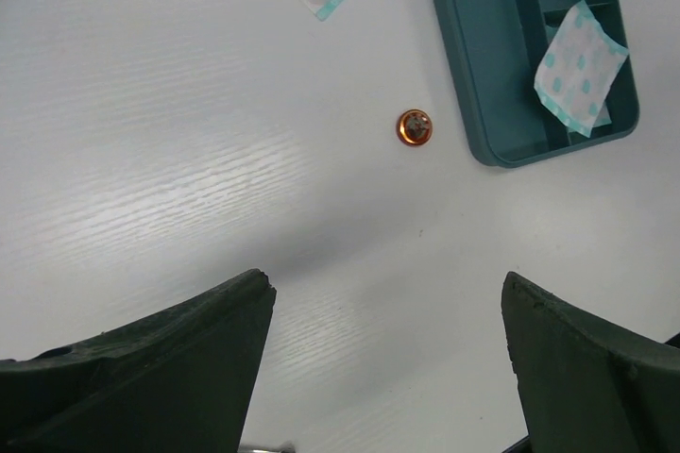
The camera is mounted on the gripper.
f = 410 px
Relative to the gripper, the teal-printed bandage packet at (585, 57) is on the right.
Lining my fingers up with the divided blue-teal tray at (496, 30) takes a sideways move of 80 mm right.
The forward offset of the divided blue-teal tray at (496, 30) from the gripper's fingertips along the gripper's axis is 246 mm.
